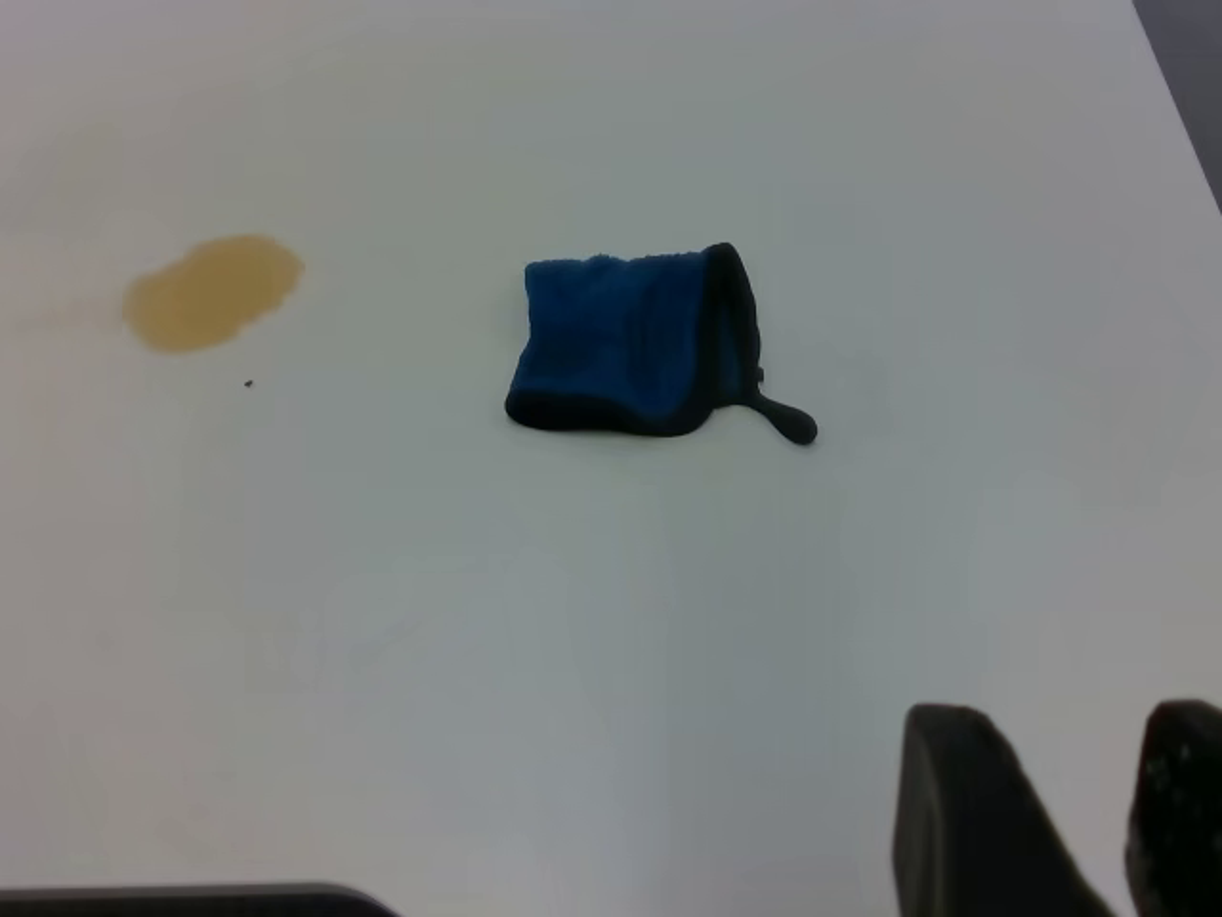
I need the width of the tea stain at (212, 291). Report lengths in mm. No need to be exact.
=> 92
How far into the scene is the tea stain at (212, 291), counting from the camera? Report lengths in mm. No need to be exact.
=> 620
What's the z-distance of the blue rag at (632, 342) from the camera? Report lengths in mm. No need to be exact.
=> 576
